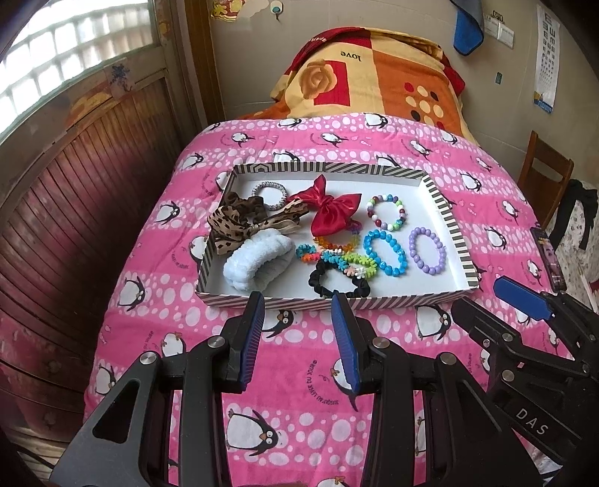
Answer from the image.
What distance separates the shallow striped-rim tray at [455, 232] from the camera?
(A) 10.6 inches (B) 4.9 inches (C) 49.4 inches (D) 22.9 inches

A

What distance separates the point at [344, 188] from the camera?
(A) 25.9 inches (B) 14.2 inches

B

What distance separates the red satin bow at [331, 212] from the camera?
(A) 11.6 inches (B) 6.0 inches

A

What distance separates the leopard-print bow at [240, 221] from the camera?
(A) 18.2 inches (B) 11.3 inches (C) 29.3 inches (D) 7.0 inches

B

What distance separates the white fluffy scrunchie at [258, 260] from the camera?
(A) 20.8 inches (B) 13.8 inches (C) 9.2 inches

C

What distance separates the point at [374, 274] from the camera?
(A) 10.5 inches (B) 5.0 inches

A

